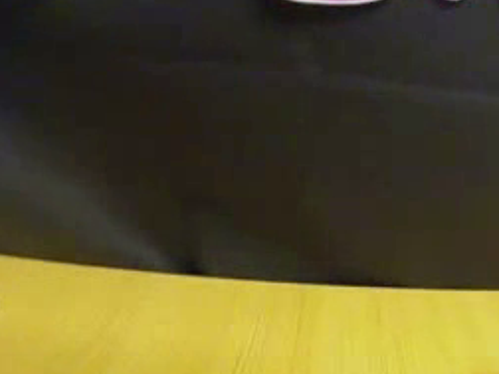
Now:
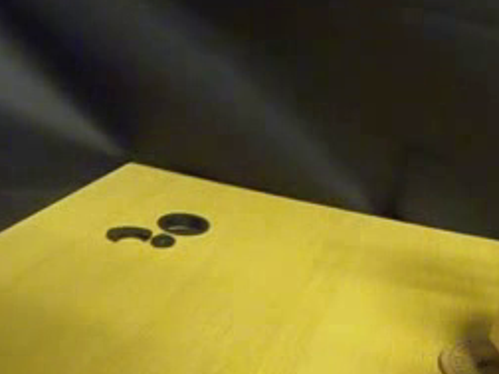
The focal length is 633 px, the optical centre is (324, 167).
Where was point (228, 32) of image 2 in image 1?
out of view
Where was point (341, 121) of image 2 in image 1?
[108, 180]
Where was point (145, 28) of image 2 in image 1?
out of view
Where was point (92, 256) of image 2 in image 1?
out of view
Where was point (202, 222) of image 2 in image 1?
out of view
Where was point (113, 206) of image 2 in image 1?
out of view
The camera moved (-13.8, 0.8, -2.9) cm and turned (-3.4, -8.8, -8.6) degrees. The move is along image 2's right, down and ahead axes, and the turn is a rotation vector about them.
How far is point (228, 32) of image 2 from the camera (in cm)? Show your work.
In image 1: out of view, so can't triangulate
Estimated depth ≈ 63.4 cm
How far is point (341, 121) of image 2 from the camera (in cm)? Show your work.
In image 1: (108, 180)
Lens distortion: too large to triangulate
Estimated depth ≈ 66.9 cm
